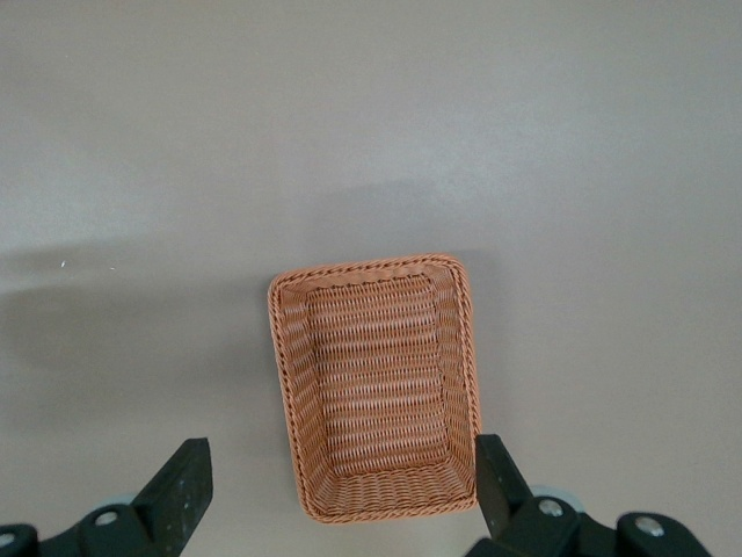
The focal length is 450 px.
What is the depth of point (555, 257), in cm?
58.9
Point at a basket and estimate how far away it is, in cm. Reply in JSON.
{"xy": [373, 393], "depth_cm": 61.2}
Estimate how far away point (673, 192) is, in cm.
57.1
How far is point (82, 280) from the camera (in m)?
0.615
